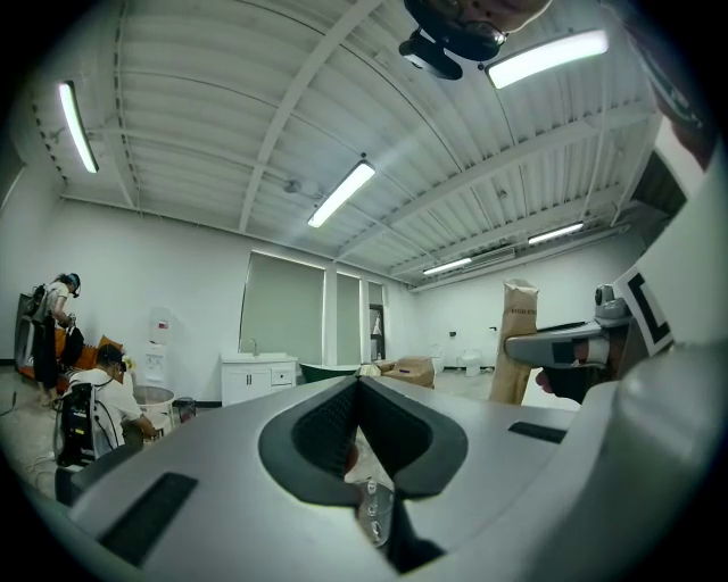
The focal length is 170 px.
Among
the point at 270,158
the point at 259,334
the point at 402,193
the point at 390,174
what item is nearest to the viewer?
the point at 270,158

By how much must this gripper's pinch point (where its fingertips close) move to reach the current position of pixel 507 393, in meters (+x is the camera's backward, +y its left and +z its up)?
(-0.027, -0.151, -0.060)

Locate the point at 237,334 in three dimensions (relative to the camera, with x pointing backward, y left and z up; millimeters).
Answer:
(-2261, 1920, -682)

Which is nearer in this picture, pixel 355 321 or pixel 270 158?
pixel 270 158

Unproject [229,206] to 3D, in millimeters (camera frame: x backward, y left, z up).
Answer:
(-2012, 1960, 1246)

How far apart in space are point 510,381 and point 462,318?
5.083 metres

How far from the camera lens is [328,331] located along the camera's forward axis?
3.335 m

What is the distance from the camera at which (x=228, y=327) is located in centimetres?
218.7

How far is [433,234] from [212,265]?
3.873 metres

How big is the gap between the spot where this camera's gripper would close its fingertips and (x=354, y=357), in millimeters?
3939

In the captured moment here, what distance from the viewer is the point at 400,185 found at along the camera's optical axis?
6.470ft

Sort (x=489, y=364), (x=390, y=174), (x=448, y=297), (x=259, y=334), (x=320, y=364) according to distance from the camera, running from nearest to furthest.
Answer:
(x=390, y=174)
(x=259, y=334)
(x=320, y=364)
(x=489, y=364)
(x=448, y=297)

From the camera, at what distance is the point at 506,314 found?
158 mm

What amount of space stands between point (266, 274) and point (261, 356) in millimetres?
1387

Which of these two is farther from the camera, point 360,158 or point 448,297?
point 448,297

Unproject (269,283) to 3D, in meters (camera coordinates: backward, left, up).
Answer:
(-2.792, 1.629, 0.121)

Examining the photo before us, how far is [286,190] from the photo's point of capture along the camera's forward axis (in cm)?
152.0

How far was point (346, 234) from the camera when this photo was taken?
3076 mm

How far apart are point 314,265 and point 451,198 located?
276.3 cm

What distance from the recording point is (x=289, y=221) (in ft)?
8.374

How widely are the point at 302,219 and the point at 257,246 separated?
3.199ft

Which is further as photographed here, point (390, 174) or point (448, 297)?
point (448, 297)

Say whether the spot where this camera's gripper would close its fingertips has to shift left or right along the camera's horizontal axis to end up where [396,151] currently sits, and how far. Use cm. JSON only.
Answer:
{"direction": "right", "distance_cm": 35.1}

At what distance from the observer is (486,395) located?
221.2 cm

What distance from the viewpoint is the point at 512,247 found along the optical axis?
10.386 ft

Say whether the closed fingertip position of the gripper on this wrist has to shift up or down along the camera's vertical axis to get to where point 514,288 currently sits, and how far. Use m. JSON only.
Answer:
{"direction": "up", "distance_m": 0.056}

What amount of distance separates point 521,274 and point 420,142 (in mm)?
4190
